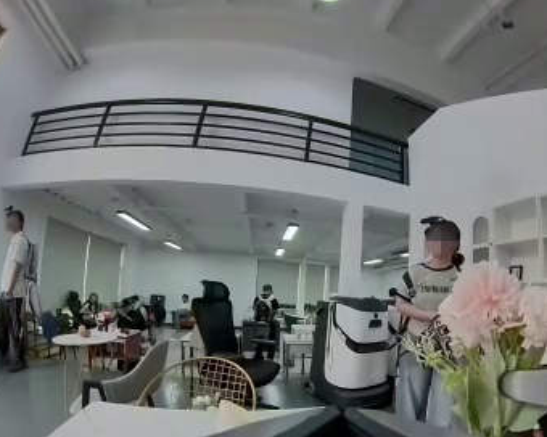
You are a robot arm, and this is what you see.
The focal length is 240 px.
Depth of the surface at (201,122) from the viewer?
[1] 579 cm [2] 228 cm [3] 143 cm [4] 363 cm
4
depth of the surface at (390,119)
[1] 232 cm [2] 479 cm
2
hey which is further back, the surface at (214,193) or the surface at (317,278)
[1] the surface at (214,193) [2] the surface at (317,278)
2
For this image, is the surface at (298,84) less than 200 cm away from the camera?
[1] No [2] Yes
1
If you stretched a string from the surface at (317,278) straight to the surface at (325,216), how long would it be?
[1] 265 cm [2] 133 cm [3] 188 cm [4] 374 cm
3
How far does the surface at (539,212) lie from the point of view of this shot?
[1] 180 cm [2] 114 cm
2
In this picture, how far from the camera is the surface at (325,216)?
[1] 445 cm [2] 695 cm
1
Measure the surface at (298,84) to the surface at (539,212), straight line.
[1] 228 cm [2] 387 cm
2
